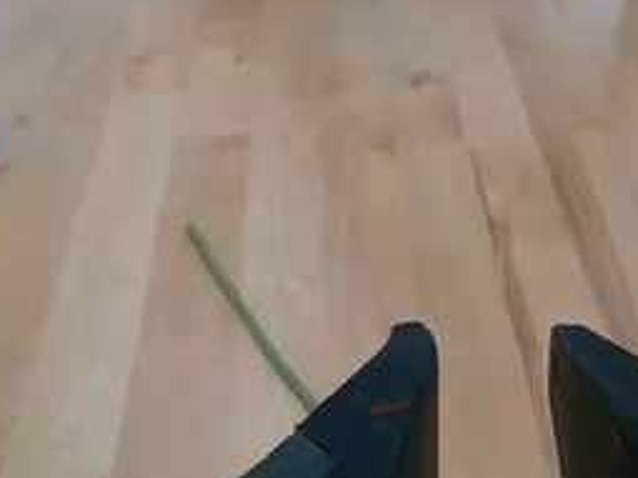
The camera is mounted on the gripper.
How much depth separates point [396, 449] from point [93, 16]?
58.9 cm

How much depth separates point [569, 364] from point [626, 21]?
56.4 cm

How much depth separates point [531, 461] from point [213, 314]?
7.0 cm

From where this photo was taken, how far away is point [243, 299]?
42.8 cm

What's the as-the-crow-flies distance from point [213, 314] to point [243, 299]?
1.7 cm

